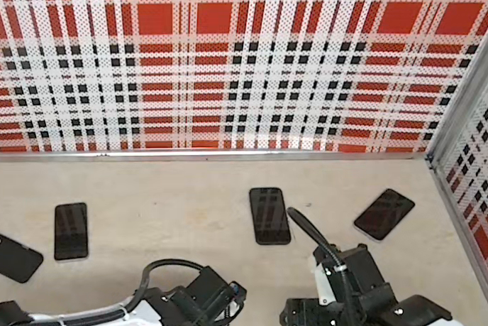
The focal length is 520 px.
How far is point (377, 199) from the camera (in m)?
1.136
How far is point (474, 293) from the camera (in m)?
0.996
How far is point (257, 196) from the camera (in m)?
1.132
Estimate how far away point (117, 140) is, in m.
1.273
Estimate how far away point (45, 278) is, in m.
1.037
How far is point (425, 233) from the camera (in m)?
1.081
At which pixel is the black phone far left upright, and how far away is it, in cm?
(71, 236), 107.8 cm
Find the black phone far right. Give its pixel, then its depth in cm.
(391, 209), 116.0 cm
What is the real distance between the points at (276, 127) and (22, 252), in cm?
65.3
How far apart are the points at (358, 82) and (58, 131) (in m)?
0.695
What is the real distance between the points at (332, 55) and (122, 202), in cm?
54.4
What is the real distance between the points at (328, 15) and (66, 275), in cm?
72.1
